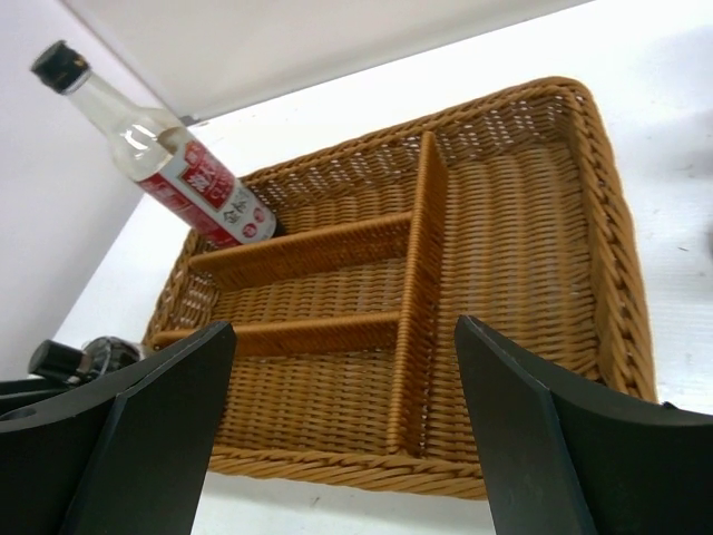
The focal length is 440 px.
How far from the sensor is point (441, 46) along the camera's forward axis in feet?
1.842

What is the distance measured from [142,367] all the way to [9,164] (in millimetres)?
759

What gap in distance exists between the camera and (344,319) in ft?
0.998

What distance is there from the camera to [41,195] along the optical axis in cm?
69.4

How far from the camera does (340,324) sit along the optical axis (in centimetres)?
30.6

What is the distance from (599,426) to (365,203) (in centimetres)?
39.0

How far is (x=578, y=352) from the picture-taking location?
0.874ft

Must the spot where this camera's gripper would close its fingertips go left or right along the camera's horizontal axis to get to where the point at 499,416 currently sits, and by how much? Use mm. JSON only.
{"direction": "right", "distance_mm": 38}

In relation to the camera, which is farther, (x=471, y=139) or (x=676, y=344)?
(x=471, y=139)

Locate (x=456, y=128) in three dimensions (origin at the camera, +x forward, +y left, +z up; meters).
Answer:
(0.369, -0.082, 0.120)

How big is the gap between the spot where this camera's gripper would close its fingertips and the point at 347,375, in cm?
20.2

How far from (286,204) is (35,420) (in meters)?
0.432

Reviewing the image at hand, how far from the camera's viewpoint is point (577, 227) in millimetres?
309

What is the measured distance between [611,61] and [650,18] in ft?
0.190

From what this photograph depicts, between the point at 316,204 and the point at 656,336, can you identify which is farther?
the point at 316,204

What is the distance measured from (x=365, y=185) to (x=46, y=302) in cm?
58.8

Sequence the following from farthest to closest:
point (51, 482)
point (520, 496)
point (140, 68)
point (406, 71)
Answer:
point (140, 68), point (406, 71), point (520, 496), point (51, 482)

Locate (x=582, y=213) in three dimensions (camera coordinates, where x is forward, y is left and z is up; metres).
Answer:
(0.312, -0.160, 0.041)

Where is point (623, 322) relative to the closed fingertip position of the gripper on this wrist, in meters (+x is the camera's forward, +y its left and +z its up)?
(0.067, -0.137, -0.006)

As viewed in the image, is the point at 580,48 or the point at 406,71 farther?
the point at 406,71

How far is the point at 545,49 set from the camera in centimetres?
44.5

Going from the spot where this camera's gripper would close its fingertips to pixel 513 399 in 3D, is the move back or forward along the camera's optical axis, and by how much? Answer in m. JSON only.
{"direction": "back", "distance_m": 0.055}

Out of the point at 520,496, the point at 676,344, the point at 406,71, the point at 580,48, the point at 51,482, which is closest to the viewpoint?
the point at 51,482

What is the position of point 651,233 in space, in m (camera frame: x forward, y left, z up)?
(0.290, -0.196, 0.025)

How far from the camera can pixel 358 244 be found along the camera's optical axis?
0.369 meters

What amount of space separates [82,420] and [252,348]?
0.311 meters

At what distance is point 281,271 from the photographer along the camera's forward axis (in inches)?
16.64
